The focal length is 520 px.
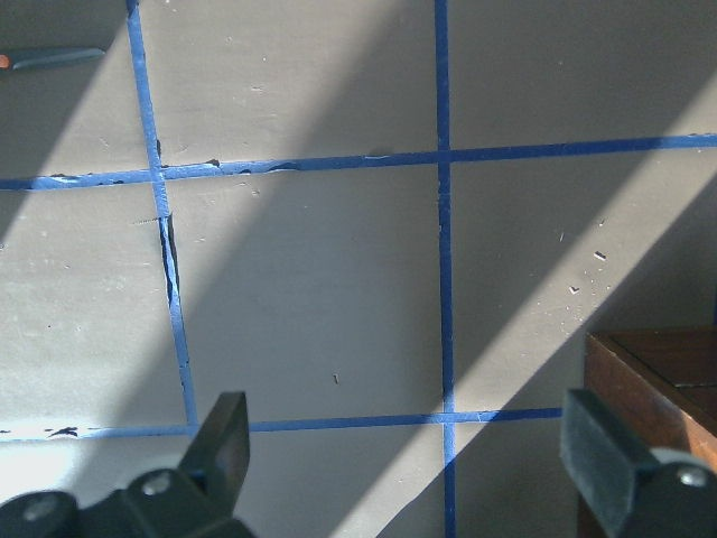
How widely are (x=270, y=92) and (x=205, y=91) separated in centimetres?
5.2

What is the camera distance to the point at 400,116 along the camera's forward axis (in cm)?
42.0

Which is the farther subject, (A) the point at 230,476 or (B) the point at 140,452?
(B) the point at 140,452

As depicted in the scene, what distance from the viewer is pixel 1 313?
1.522 ft

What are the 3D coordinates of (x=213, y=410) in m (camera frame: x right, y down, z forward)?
(-0.039, 0.036, 0.131)

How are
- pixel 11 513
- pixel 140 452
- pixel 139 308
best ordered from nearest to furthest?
pixel 11 513 < pixel 139 308 < pixel 140 452

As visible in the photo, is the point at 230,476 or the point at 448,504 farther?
the point at 448,504

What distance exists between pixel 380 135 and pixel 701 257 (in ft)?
0.958

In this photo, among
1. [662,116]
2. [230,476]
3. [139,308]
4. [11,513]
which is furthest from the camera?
[139,308]

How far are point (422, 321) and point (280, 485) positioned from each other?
8.40 inches

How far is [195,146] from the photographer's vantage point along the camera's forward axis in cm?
42.8

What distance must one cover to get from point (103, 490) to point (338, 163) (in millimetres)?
390

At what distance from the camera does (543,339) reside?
0.463 m

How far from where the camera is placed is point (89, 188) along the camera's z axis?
437 millimetres

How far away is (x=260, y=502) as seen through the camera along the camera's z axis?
507 millimetres

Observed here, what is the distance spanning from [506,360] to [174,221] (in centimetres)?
31.4

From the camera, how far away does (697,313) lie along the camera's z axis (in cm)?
45.6

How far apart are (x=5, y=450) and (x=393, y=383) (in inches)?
14.85

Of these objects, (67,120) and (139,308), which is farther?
(139,308)

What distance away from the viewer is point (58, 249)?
45.0 centimetres

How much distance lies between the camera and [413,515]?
509 millimetres

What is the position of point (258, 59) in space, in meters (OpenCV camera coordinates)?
(-0.086, -0.164, 0.412)

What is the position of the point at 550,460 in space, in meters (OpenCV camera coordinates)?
(0.172, 0.181, 0.492)
